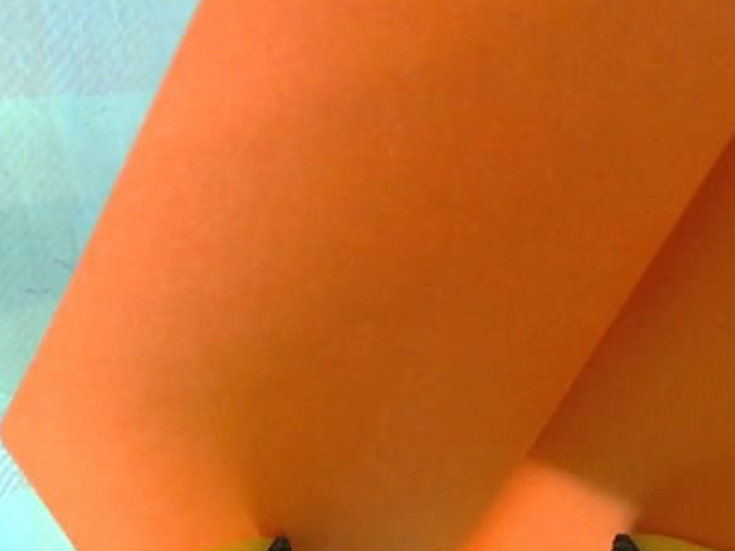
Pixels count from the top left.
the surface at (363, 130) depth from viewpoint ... 7cm
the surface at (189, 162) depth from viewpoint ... 8cm
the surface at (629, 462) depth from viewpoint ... 8cm
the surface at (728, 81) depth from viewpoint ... 6cm
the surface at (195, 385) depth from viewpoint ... 9cm
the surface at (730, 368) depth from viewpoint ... 7cm
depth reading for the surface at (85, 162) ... 20cm
